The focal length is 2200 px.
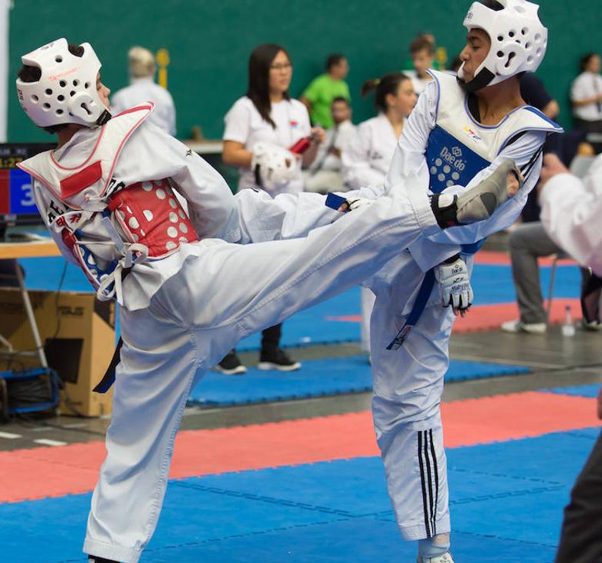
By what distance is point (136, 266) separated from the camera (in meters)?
6.87

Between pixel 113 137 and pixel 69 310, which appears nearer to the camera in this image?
pixel 113 137

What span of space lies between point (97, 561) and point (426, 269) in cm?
141

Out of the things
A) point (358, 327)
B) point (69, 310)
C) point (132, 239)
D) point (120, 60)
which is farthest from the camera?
point (120, 60)

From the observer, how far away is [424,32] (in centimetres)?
3386

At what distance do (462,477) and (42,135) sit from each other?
57.3ft

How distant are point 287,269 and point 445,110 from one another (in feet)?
3.40

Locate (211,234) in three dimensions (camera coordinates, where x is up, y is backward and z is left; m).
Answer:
(0.16, -7.30, 0.30)

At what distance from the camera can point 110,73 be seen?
28252 mm

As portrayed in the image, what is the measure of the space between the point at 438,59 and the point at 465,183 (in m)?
26.7

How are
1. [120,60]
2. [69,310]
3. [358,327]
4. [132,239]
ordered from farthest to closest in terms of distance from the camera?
1. [120,60]
2. [358,327]
3. [69,310]
4. [132,239]

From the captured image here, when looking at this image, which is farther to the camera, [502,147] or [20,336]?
[20,336]

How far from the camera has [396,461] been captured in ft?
24.4

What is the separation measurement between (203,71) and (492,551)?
2218 centimetres

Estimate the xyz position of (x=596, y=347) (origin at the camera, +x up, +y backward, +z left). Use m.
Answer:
(-0.50, -16.50, -2.22)

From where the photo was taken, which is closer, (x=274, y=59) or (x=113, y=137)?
(x=113, y=137)

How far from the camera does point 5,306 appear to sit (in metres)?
12.8

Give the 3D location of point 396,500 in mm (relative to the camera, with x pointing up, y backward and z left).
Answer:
(-739, -7422, -322)

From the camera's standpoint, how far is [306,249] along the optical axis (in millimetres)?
6670

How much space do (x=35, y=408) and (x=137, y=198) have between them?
5.18m

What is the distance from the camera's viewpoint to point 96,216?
22.9 feet

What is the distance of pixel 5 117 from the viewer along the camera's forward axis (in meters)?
26.1

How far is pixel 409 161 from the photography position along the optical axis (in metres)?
7.46
